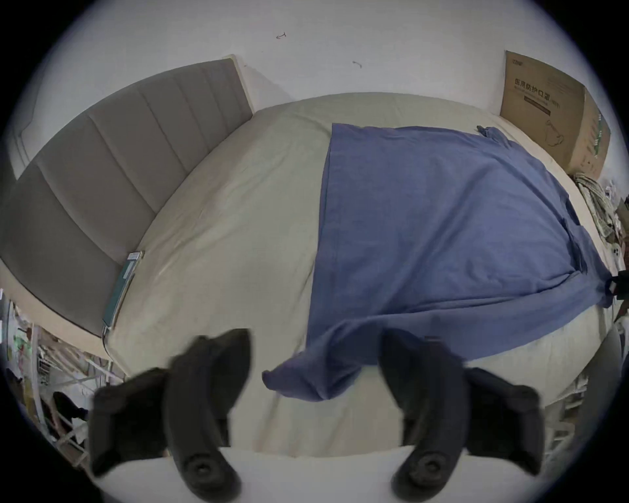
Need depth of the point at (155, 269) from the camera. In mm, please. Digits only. 227
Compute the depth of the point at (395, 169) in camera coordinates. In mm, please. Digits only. 248
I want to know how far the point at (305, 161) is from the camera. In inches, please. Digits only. 12.1
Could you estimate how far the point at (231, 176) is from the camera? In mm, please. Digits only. 336
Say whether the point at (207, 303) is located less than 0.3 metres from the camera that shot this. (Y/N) Y.
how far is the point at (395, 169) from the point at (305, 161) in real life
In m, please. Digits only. 0.154
